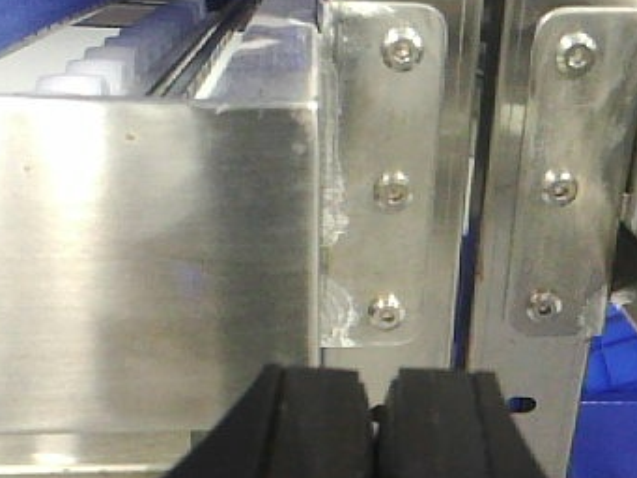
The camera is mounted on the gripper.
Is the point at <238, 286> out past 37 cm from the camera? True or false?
false

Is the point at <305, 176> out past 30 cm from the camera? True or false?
false

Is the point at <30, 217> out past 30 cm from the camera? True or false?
false

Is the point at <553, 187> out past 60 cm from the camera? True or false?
false

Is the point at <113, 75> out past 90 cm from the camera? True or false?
false

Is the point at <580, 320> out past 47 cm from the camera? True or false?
false

